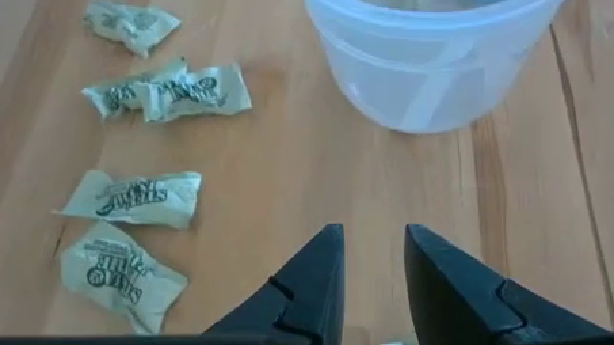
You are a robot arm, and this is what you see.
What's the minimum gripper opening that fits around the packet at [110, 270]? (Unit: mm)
27 millimeters

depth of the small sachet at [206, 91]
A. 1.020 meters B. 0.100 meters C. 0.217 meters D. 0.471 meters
C

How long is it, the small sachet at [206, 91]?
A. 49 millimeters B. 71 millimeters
A

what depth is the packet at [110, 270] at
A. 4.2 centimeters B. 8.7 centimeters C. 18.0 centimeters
C

